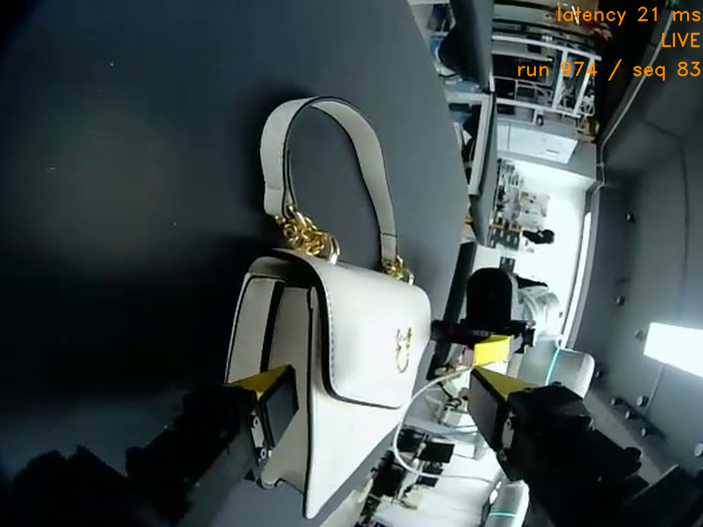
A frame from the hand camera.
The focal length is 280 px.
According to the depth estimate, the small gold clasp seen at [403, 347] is 19 cm from the camera.
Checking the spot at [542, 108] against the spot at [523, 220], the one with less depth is the spot at [542, 108].
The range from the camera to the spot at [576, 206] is 434 cm.
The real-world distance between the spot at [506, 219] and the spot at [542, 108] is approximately 238 cm.
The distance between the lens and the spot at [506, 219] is 483 cm.
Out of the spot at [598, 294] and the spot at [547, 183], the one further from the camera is the spot at [547, 183].
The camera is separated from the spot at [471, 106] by 142 cm.
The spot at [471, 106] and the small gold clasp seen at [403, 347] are 174 cm apart.
